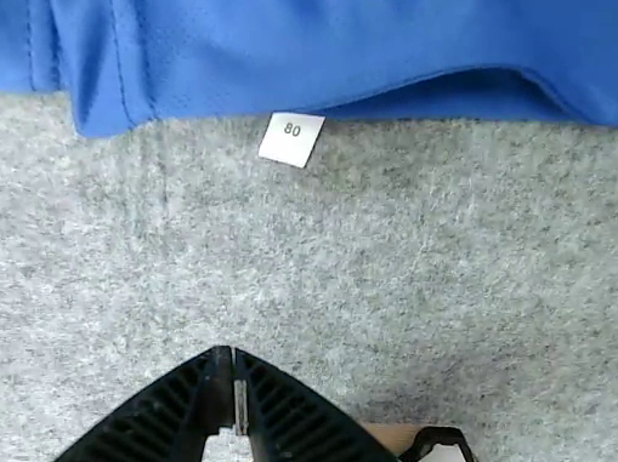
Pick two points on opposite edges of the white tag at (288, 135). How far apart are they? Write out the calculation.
Actual size ≈ 1.4 cm
Edges: (267, 128), (314, 144)
Size in the image = √((314 − 267)² + (144 − 128)²) = 50 px
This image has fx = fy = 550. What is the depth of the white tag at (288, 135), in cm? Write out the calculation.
Distance = focal length × actual size / size in the image = 550 × 1.4 / 50 = 15.4 cm
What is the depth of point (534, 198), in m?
0.170
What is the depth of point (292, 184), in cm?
16.2
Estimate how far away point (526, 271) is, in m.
0.184
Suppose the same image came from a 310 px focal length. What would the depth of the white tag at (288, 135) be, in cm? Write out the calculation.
Distance = focal length × actual size / size in the image = 310 × 1.4 / 50 = 8.7 cm
